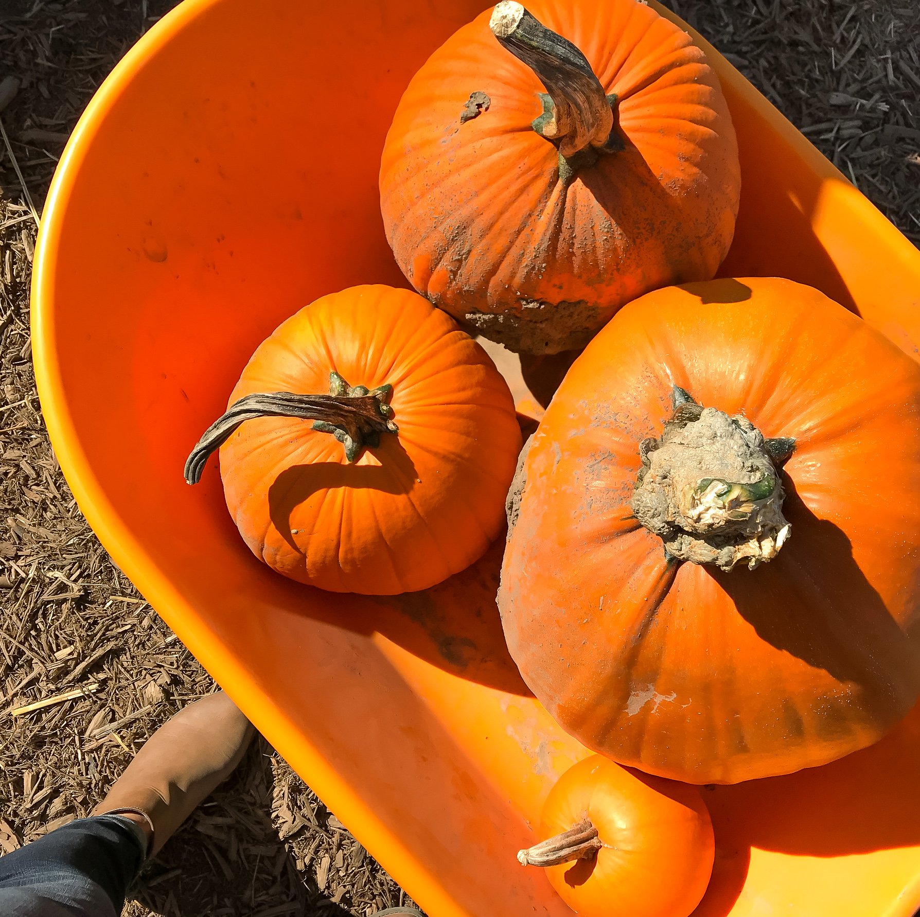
To pick up the brown leather boot, how wide is it across? [centimetres]

8.4 cm

What is the depth value of the brown leather boot? [centimetres]

110.8 cm

